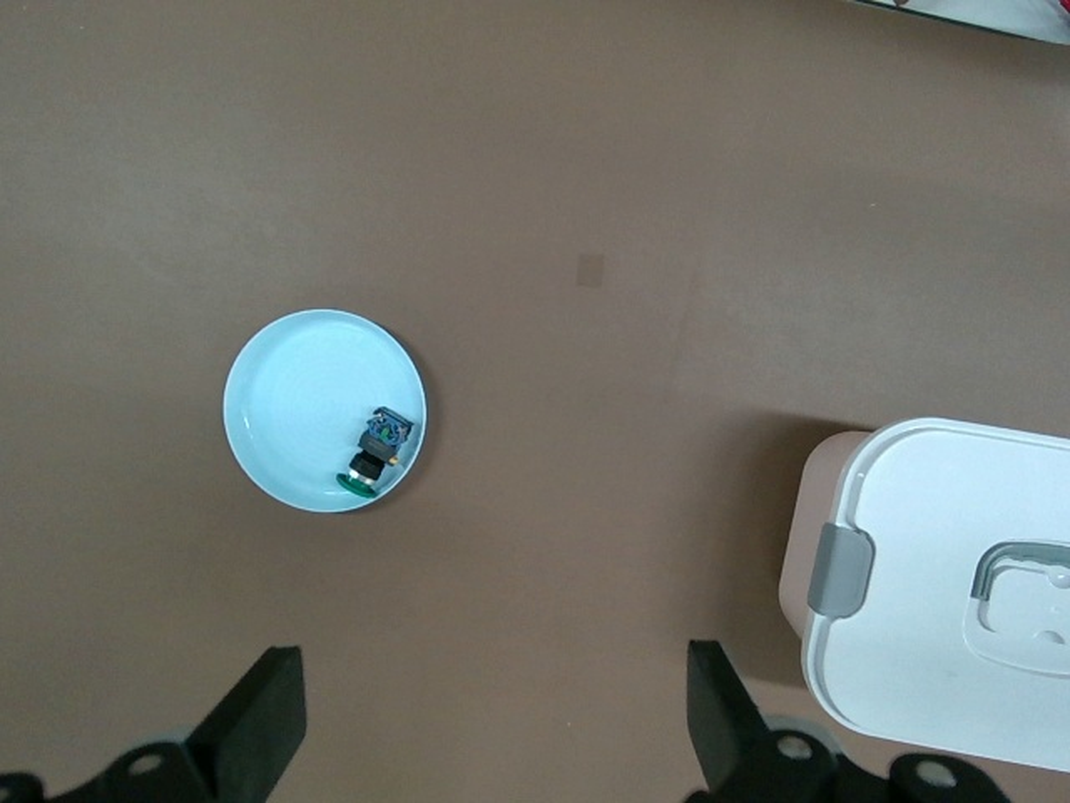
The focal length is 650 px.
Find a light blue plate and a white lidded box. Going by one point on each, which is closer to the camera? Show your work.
Light blue plate: pixel (286, 404), depth ≈ 60.3 cm
White lidded box: pixel (953, 586), depth ≈ 45.3 cm
Comparison: 45.3 < 60.3
Closer: white lidded box
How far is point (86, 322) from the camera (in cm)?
60.0
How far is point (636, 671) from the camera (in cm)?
62.1
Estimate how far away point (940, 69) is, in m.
0.579
